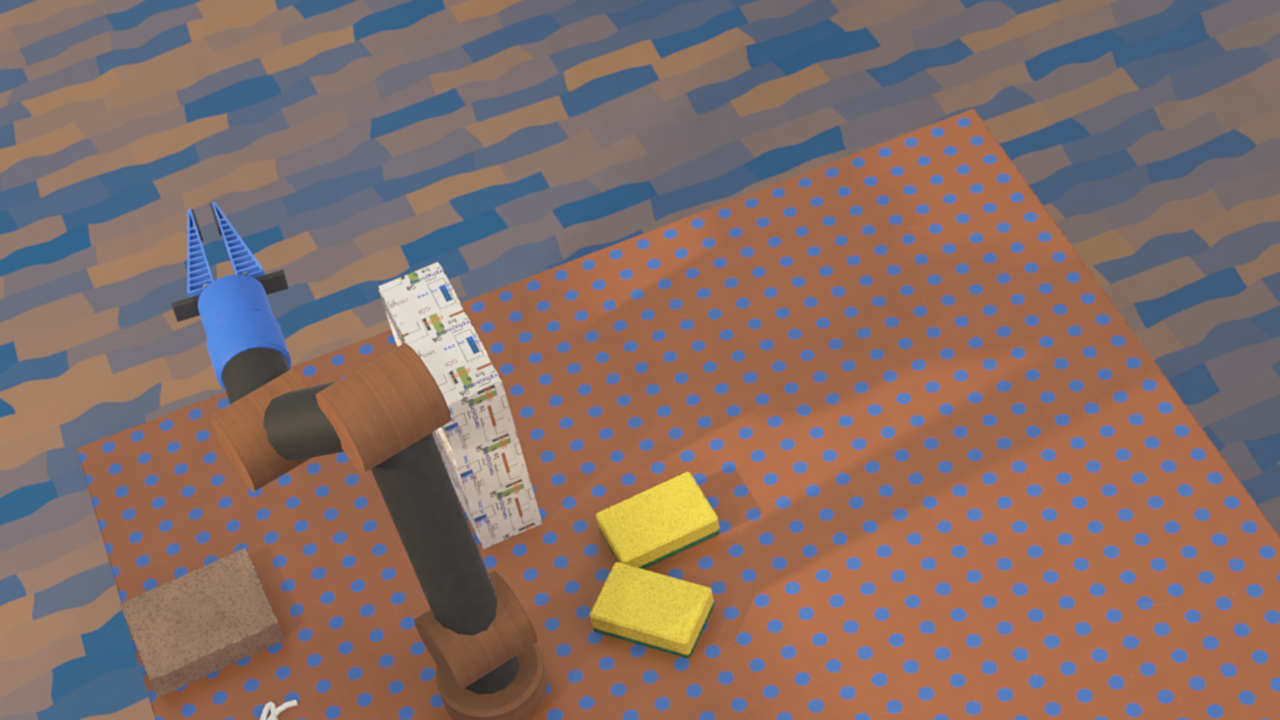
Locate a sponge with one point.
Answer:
[652, 610]

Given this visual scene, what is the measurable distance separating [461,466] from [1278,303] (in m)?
1.52

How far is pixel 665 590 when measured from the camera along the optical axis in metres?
2.09

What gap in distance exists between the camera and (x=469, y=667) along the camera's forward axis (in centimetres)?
198.0

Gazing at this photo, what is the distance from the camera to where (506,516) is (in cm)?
216.1

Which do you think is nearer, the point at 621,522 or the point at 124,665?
the point at 621,522

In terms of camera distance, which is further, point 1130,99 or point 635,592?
point 1130,99

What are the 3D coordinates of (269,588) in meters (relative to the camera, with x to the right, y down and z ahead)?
(-0.343, 0.212, 2.186)

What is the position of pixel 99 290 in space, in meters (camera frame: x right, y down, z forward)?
(-0.801, -0.103, 3.499)

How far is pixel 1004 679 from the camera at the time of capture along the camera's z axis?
202.3cm

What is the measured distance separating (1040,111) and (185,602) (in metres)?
1.76

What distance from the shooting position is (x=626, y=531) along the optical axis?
2142mm

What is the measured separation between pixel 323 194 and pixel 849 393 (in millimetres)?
1513

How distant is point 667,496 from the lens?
2.16 m

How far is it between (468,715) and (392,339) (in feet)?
1.54

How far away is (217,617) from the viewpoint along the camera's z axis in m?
2.14

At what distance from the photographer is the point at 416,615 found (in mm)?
2145
